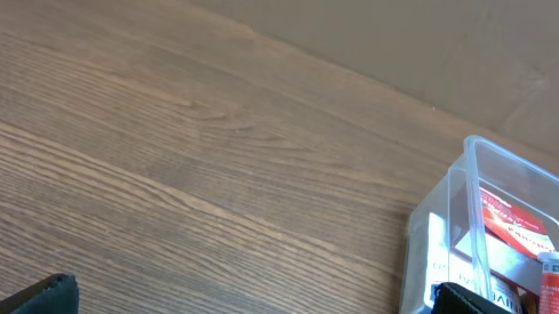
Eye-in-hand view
**Question:** does the gripper need to shift right to line up with the container seen at (541, 214)
Yes or no?
**Answer:** Yes

**Question:** Tell me the distance from the viewpoint to the container seen at (541, 214). Measure in m.
**Answer:** 0.322 m

